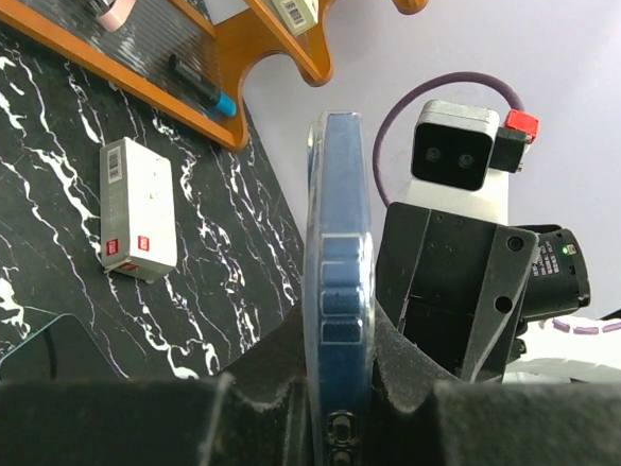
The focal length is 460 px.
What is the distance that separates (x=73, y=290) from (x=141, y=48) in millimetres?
277

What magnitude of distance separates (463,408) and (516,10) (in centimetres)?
72.0

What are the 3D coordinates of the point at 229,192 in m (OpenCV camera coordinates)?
(-0.104, -0.052, 0.613)

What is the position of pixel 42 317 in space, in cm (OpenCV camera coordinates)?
(-18.5, 5.9, 33.0)

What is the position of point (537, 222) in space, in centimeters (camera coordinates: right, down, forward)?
(35.8, -1.7, 69.6)

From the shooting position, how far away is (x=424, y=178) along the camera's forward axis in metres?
0.260

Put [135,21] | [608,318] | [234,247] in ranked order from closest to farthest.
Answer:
[608,318] < [135,21] < [234,247]

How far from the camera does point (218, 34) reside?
25.61 inches

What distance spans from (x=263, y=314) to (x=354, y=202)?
0.527 metres

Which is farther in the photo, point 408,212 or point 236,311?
point 236,311

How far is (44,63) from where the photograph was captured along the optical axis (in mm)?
400

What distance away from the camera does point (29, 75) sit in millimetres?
383

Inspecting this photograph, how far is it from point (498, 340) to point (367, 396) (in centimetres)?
18.1

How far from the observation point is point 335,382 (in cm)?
7.6

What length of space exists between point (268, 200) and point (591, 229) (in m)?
0.504

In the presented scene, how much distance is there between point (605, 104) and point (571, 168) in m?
0.098

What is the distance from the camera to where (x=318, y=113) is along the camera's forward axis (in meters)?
0.742

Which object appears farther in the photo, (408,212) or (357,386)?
(408,212)

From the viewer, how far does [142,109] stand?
1.637ft

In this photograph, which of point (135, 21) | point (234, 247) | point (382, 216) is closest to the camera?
point (135, 21)

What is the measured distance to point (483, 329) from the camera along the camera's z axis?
0.666ft

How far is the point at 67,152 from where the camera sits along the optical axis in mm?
394

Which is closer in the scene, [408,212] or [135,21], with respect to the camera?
[408,212]
